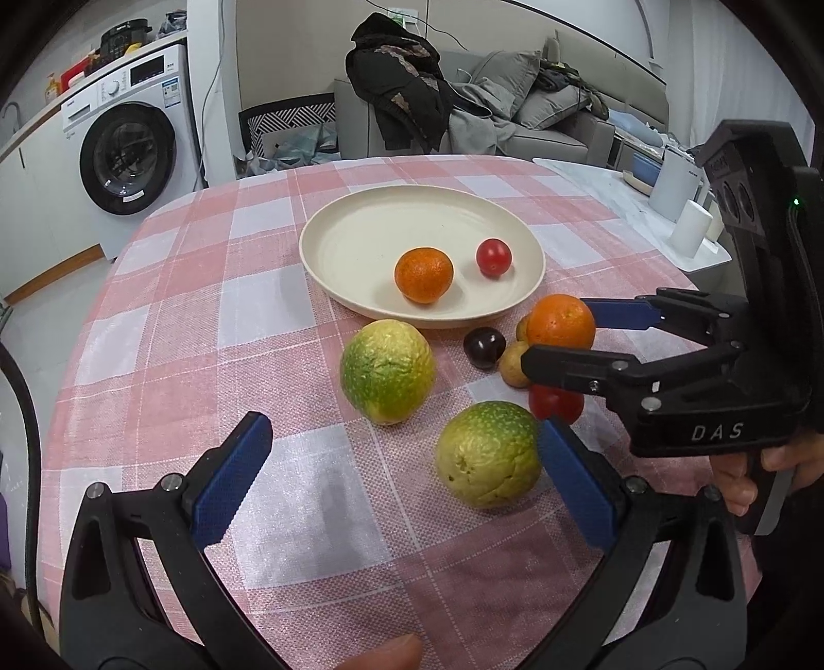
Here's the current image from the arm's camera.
[request] From the camera's view, to reach the cream plate near <353, 243>, which way must the washing machine near <155, 159> travel horizontally?
[reply] Right.
[request] Does the washing machine near <155, 159> appear to the left or to the right of the green fruit near <387, 364> in the frame?
[reply] Left.
[request] Measured from the camera, is the washing machine near <155, 159> closer or farther than the green fruit near <387, 364>?
[reply] Farther.
[request] Does the washing machine near <155, 159> need to move down or up in the image so that it reaches the green fruit near <387, 364>?
[reply] Down.
[request] If the robot picked up the cream plate near <353, 243> and carried it over to the green fruit near <387, 364>, would it move up or down in the image?
[reply] Down.
